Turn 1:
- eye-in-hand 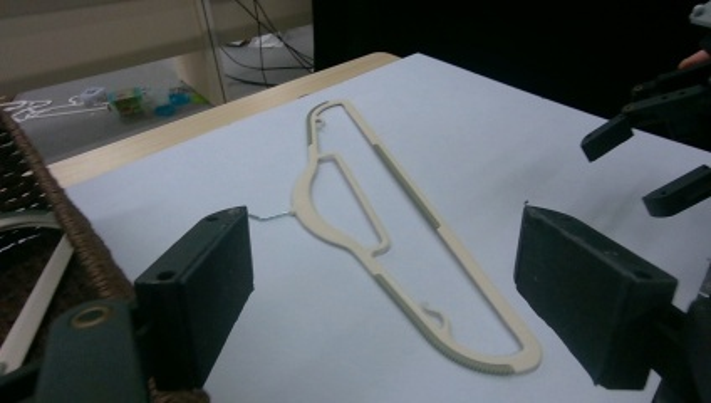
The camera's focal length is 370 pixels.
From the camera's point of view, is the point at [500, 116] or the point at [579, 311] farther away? The point at [500, 116]
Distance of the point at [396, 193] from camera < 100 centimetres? Yes
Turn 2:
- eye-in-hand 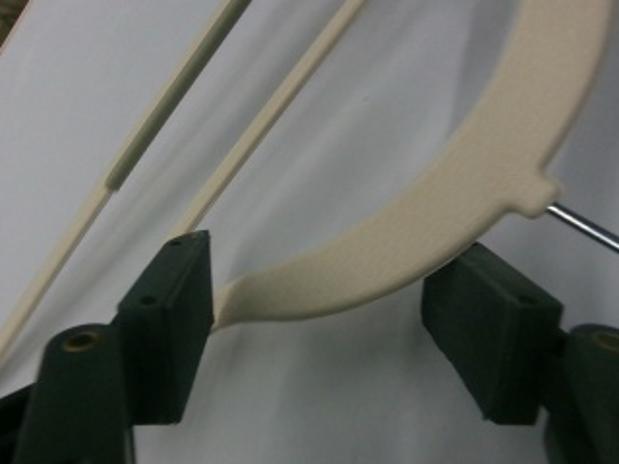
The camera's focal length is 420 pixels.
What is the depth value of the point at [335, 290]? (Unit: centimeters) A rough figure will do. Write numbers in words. Nine centimetres
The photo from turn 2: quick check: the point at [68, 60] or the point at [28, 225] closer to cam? The point at [28, 225]
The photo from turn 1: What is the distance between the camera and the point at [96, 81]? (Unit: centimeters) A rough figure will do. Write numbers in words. Two hundred six centimetres
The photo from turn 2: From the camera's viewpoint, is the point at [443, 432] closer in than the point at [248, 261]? Yes
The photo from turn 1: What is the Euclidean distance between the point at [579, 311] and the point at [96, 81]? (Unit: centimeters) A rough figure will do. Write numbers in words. Two hundred sixty centimetres
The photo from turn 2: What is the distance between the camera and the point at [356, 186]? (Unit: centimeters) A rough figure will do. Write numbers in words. Fourteen centimetres
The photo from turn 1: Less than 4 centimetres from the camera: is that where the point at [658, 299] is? No
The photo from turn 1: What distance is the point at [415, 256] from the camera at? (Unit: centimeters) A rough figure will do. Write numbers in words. Thirty-three centimetres
